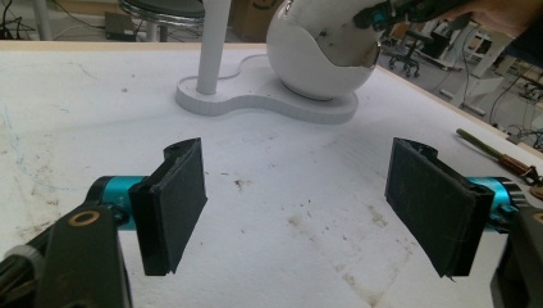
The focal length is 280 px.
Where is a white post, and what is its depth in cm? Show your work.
Location: (210, 68)
Endpoints: (201, 46), (221, 47)
Apparent span = √((221 - 201)² + (47 - 46)²) = 20 px
Actual span ≈ 1.9 cm
Depth = focal length · actual span / apparent span = 280 · 1.9 / 20 = 26.6 cm
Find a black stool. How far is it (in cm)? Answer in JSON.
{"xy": [398, 58], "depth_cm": 338.1}
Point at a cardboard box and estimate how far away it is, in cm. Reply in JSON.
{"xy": [246, 17], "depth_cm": 249.0}
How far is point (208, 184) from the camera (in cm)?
20.8
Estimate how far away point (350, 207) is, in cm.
23.1
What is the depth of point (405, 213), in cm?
9.8
